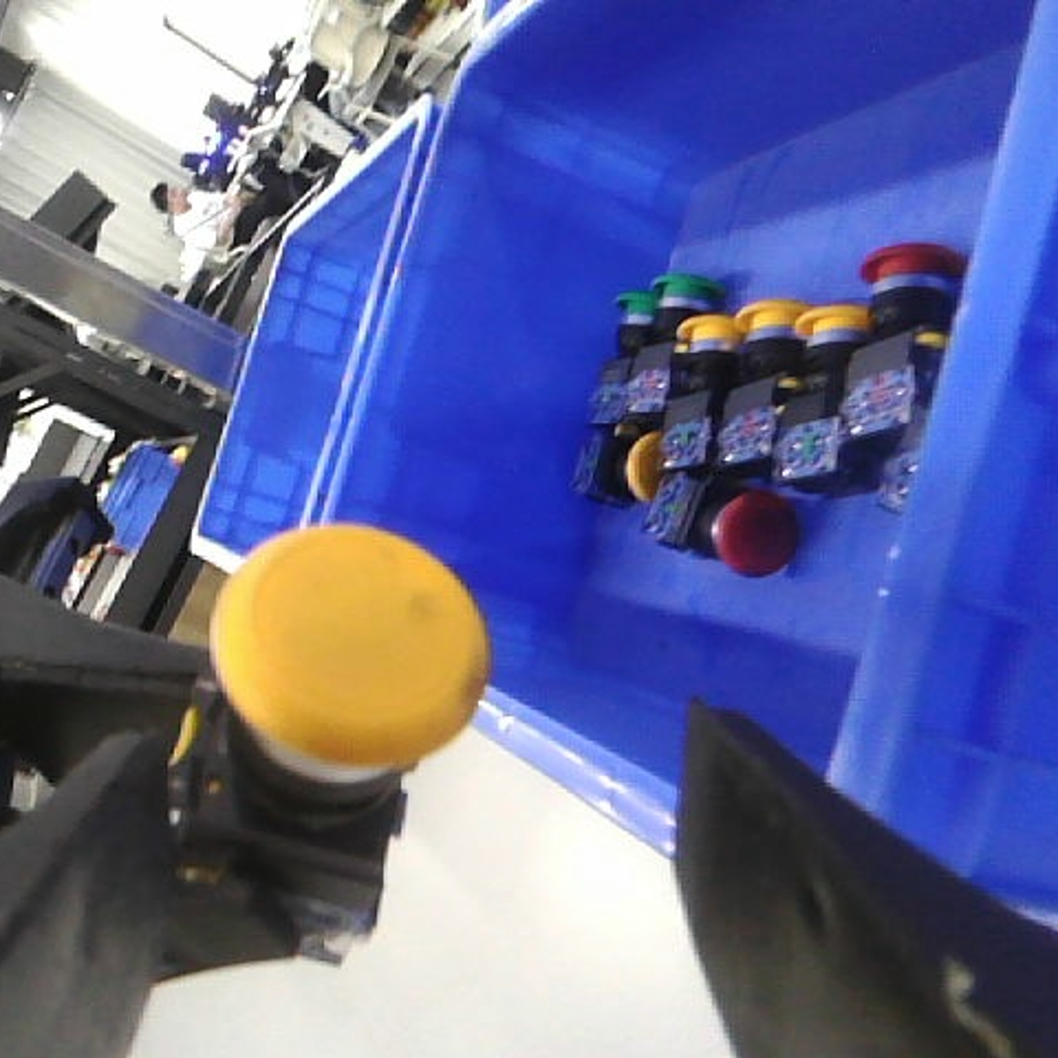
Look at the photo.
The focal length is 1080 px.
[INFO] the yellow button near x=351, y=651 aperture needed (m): 0.04
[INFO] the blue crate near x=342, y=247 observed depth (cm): 104
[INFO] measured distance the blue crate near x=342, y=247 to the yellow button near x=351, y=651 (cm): 93
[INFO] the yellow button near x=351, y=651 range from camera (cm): 15
